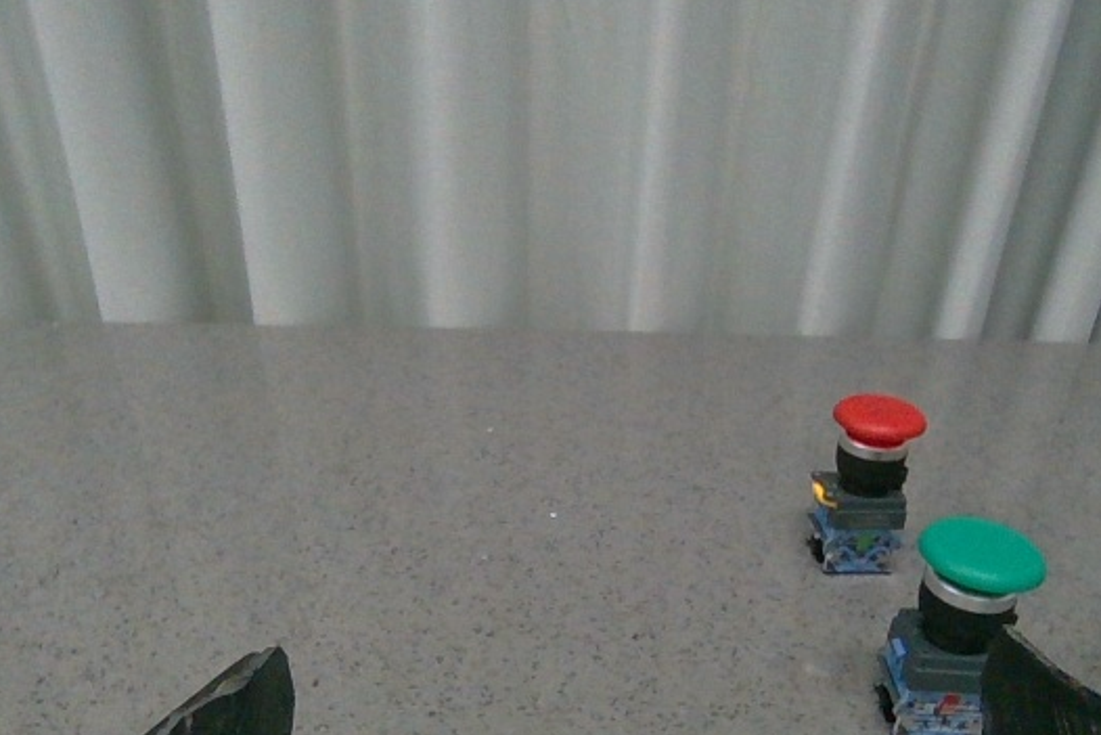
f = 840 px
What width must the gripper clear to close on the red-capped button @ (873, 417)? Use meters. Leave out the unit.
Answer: 0.04
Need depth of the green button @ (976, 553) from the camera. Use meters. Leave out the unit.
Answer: 0.26
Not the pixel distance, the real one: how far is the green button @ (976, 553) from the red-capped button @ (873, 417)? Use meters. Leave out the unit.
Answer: 0.11
